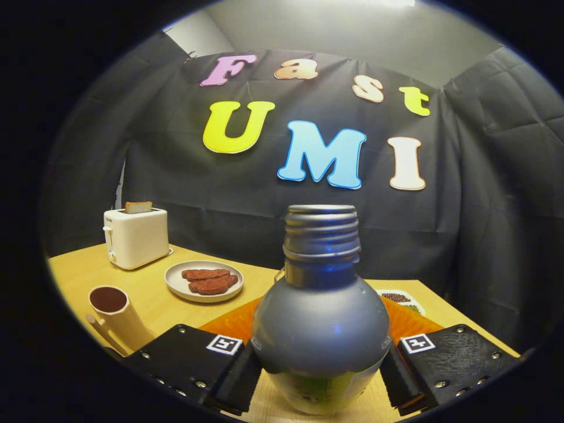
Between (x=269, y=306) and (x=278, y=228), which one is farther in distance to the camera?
(x=278, y=228)

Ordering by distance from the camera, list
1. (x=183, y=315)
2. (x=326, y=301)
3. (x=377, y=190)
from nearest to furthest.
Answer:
1. (x=326, y=301)
2. (x=183, y=315)
3. (x=377, y=190)

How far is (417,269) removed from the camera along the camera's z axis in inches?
23.61

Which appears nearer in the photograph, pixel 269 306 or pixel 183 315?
pixel 269 306

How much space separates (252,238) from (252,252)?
63 millimetres

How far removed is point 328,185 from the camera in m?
0.703

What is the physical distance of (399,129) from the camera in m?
0.676

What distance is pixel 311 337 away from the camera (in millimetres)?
58

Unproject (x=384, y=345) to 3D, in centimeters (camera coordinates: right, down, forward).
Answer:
(4.1, 6.9, 5.6)

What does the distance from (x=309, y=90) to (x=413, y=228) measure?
32.98 inches

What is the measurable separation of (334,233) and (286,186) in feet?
2.172

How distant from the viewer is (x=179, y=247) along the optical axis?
0.656 metres

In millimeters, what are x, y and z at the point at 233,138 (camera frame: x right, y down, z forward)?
(-220, -352, 754)

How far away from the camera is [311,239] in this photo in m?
0.072

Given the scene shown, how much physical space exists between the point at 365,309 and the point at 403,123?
3.128 ft

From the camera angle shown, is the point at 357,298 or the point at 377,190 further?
the point at 377,190

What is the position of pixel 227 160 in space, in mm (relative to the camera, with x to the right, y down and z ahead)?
(-232, -240, 753)

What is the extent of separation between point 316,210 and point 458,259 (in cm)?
85.1

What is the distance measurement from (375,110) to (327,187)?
1.599 feet

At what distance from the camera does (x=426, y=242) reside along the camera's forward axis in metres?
0.601

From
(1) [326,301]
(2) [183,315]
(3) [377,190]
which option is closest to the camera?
(1) [326,301]

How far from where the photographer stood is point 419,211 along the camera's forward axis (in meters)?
0.626

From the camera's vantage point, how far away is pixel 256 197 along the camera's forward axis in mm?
733
